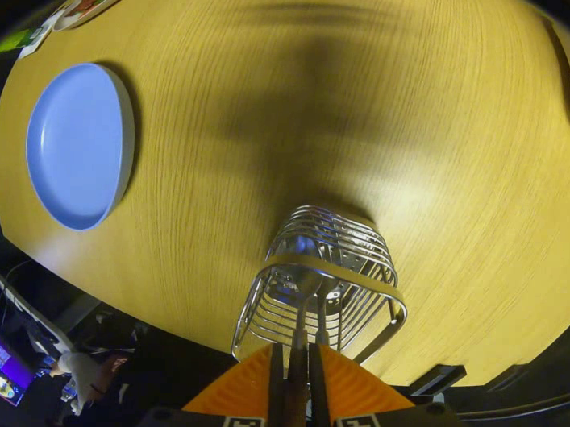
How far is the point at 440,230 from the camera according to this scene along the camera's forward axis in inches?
7.17

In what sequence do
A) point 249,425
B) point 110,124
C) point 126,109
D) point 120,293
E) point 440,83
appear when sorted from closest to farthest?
point 249,425, point 440,83, point 126,109, point 110,124, point 120,293

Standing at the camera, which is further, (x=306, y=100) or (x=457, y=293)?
(x=457, y=293)

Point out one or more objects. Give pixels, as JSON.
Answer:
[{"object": "utensil handle", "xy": [297, 395]}, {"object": "wire cutlery holder", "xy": [321, 284]}]

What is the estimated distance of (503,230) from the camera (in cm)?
16.6

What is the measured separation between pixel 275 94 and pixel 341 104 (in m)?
0.048

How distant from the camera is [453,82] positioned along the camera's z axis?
0.139m

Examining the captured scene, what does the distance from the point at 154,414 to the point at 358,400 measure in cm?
7.4

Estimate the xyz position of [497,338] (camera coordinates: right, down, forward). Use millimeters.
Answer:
(258, 162, 204)

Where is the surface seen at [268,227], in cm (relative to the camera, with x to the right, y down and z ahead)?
(-1.4, 1.3, 21.8)

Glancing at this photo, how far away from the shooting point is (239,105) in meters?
0.185

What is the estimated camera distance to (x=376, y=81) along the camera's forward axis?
0.156 metres

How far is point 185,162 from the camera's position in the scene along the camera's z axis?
0.212 m

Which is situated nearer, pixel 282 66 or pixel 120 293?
pixel 282 66

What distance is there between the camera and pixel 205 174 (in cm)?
21.2

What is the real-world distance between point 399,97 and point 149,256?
293 millimetres

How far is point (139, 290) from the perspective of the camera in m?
0.296

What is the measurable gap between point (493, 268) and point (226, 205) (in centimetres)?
24.7
